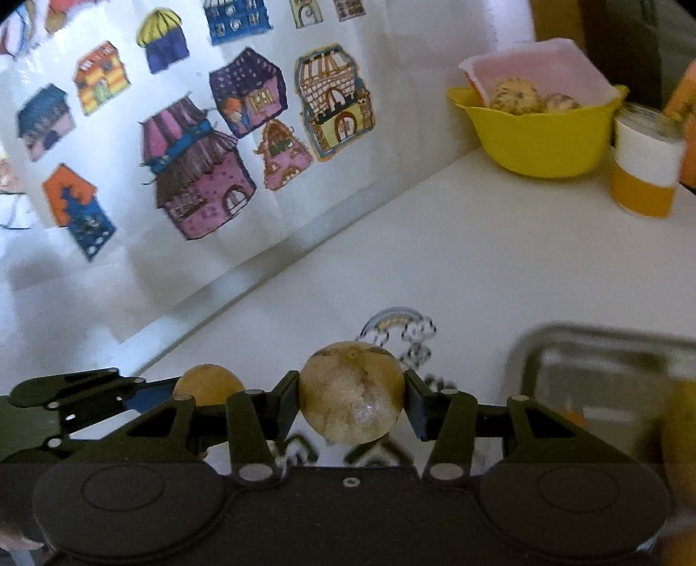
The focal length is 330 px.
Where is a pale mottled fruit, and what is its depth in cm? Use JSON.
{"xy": [351, 384], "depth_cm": 11.6}
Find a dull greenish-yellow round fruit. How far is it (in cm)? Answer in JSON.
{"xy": [211, 384], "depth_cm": 16.2}
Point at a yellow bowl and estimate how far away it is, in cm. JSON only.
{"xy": [549, 146], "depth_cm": 24.9}
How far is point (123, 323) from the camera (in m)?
0.228
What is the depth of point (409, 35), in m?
0.266
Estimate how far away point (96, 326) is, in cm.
22.3
